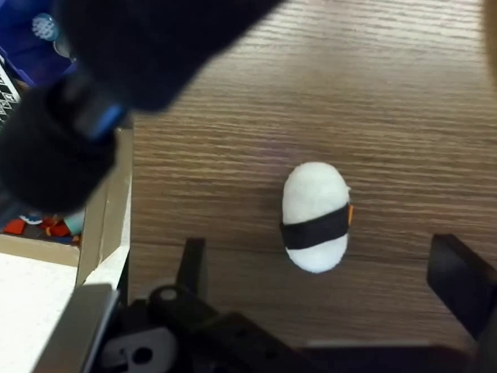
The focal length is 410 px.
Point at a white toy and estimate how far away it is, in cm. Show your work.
Position in the image: (316, 205)
Edges: (313, 273), (319, 162)
Apparent size = sqrt((319 - 313)**2 + (273 - 162)**2) = 111 px
True size ~ 5.7 cm
Depth = focal length * true size / apparent size = 410 * 5.7 / 111 = 21.1 cm
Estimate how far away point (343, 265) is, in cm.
23.2
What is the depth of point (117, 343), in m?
0.10
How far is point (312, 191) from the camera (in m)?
0.20
